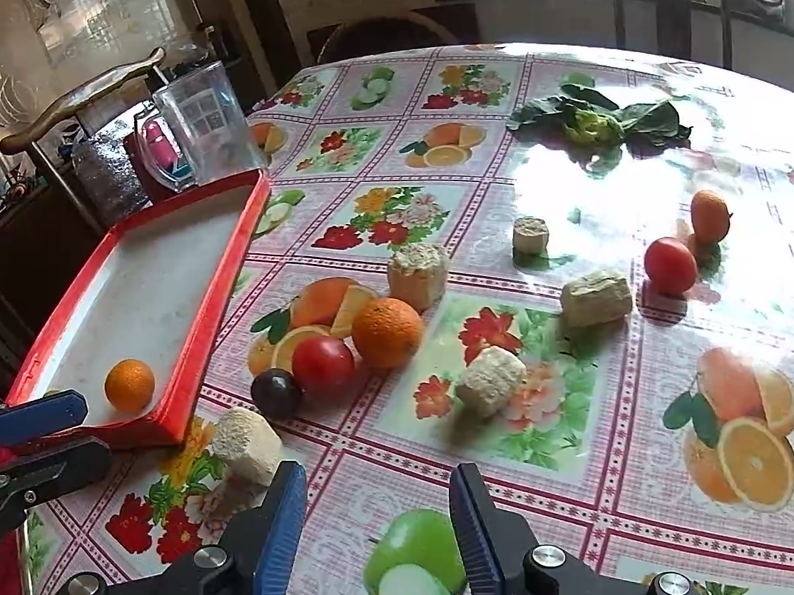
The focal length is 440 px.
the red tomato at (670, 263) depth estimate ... 19.8 cm
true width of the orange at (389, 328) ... 3.5 cm
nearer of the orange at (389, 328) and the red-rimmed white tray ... The orange
